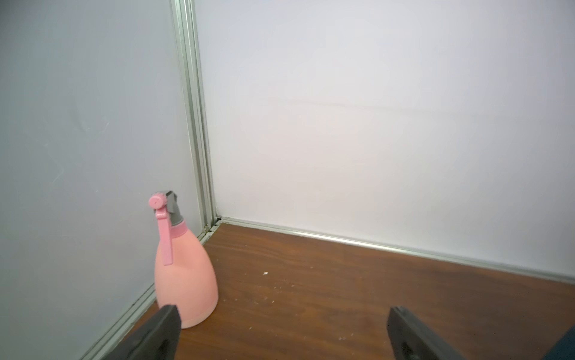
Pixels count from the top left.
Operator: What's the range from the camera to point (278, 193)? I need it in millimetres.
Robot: It's about 525 millimetres away.
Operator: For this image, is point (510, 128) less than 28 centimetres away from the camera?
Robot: no
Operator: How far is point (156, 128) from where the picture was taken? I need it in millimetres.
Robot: That's 386 millimetres.
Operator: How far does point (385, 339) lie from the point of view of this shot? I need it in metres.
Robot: Looks like 0.30 metres.
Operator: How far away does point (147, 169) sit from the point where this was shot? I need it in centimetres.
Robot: I'd say 38 centimetres.
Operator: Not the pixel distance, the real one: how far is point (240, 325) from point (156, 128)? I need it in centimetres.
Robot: I get 36 centimetres.
